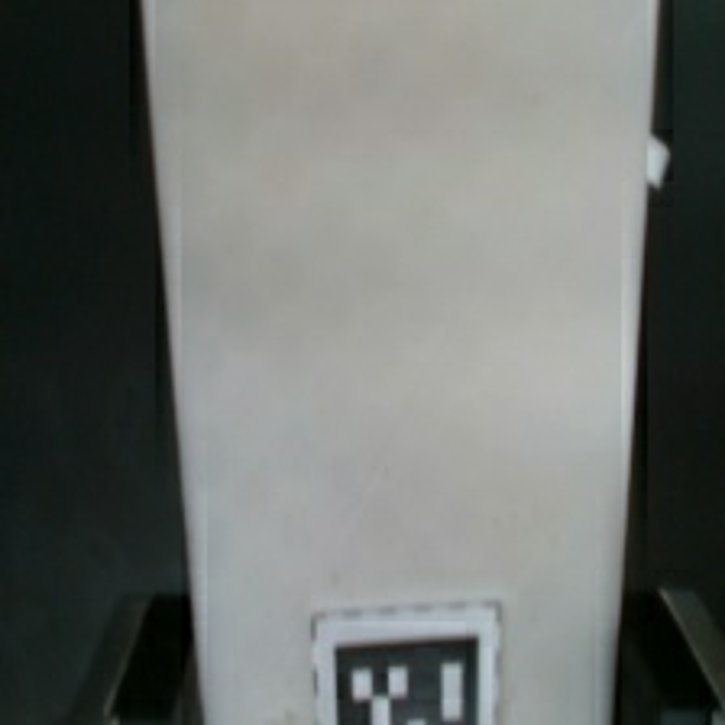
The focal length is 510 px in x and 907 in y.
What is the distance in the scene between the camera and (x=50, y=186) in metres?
0.206

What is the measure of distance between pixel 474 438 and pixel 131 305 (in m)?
0.193

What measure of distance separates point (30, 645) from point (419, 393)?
0.821 feet

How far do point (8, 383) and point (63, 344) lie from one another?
0.083 feet

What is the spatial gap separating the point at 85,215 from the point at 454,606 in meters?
0.197

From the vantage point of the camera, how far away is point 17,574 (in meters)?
0.232

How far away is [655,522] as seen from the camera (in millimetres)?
282

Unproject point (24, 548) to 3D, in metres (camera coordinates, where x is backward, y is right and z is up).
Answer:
(-0.231, -0.155, -0.049)

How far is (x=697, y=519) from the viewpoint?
285 millimetres

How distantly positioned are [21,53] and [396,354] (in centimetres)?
20.1

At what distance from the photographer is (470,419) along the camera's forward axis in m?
0.065

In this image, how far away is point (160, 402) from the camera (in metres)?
0.229

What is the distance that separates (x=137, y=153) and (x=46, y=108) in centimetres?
3.4

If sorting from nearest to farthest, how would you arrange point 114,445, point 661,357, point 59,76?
1. point 59,76
2. point 114,445
3. point 661,357

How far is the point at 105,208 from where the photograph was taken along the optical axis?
8.31 inches

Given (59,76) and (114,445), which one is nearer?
(59,76)

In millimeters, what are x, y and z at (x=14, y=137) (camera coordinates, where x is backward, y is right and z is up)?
(-201, -139, 49)

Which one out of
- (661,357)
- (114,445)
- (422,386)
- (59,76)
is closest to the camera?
(422,386)

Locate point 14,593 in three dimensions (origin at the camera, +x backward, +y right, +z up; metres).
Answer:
(-0.234, -0.161, -0.061)

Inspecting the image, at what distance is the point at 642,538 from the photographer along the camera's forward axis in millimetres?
282

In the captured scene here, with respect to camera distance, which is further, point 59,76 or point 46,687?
point 46,687

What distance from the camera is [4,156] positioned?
0.202m
